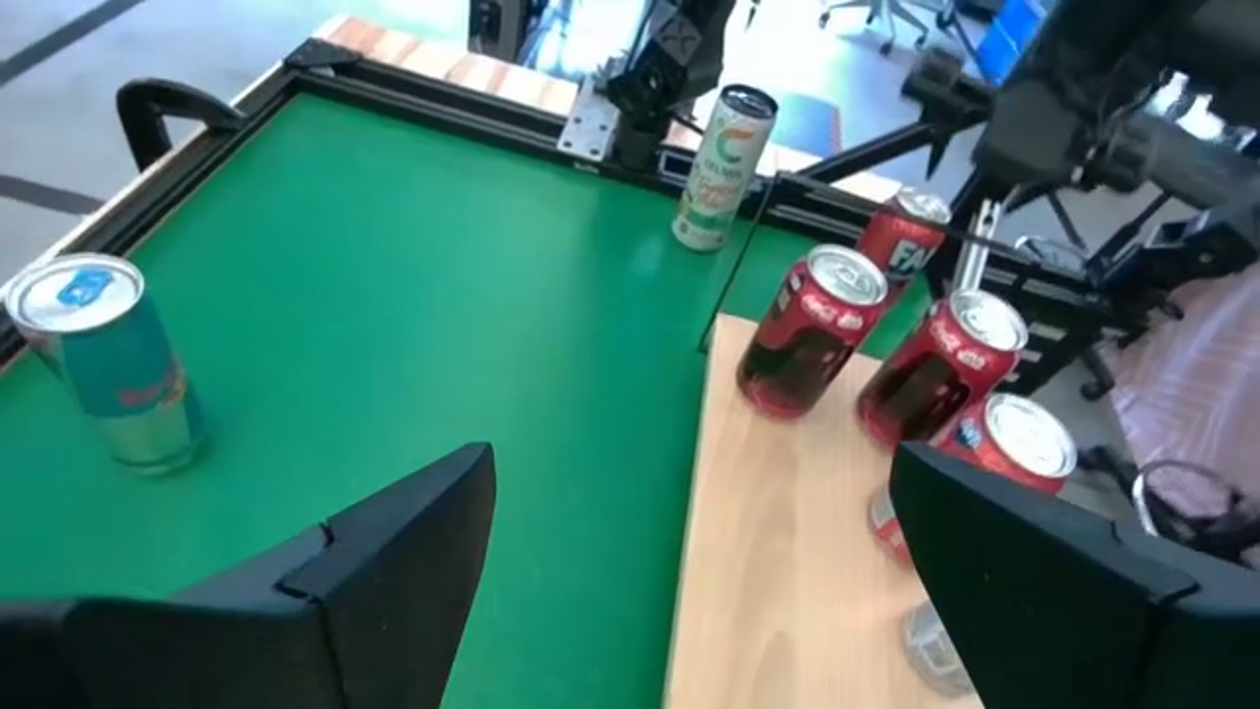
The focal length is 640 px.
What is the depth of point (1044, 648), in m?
0.073
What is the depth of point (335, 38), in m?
0.756
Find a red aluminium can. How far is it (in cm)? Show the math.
Pixel: (898, 243)
Edge pixels: (875, 217), (926, 260)
Size in pixels = sqrt((926 - 875)^2 + (260 - 217)^2) = 67 px
Actual size: about 6.5 cm
Depth = focal length * actual size / size in pixels = 640 * 6.5 / 67 = 62.1 cm
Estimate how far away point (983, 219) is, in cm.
68.1
